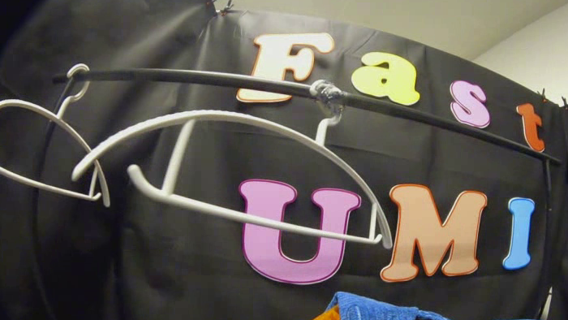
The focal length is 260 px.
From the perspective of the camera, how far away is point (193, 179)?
64.0cm

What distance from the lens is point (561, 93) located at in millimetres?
700

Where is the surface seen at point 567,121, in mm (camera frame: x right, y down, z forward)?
(1130, -233, 571)

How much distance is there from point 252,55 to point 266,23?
0.19 meters

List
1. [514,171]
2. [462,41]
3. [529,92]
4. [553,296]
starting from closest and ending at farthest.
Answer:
[553,296]
[514,171]
[529,92]
[462,41]

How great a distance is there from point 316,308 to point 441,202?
1.508ft

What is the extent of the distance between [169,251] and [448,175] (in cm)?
78.8

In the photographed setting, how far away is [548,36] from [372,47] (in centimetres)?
140.1

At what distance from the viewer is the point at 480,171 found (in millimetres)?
611

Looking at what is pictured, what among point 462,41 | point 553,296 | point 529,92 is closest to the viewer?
point 553,296

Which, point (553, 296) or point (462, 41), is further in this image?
point (462, 41)

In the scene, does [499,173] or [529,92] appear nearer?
[499,173]

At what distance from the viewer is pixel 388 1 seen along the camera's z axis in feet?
4.39

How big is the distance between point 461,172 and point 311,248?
1.602ft

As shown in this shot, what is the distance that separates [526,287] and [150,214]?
1.10m

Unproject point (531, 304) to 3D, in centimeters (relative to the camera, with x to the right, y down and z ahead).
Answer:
(68.9, 48.8, 37.8)

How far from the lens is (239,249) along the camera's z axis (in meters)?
0.59

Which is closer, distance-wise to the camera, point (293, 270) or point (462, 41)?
point (293, 270)

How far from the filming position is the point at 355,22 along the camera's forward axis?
1.58m

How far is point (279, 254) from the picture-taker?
1.906 feet

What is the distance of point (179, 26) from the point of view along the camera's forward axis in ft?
2.15

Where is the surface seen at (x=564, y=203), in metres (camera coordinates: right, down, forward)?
(0.884, 0.142, 0.452)

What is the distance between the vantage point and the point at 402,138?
0.65 meters
